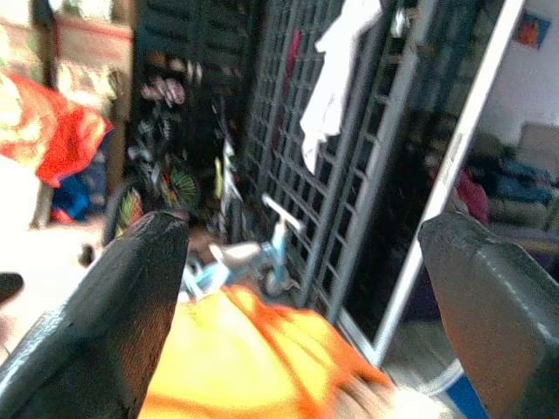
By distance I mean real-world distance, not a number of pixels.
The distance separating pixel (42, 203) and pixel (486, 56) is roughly 68.1 inches.
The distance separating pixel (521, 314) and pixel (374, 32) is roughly 46.8 inches.
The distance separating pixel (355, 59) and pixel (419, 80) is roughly 10.7 inches.
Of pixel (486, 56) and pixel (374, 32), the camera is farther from pixel (374, 32).
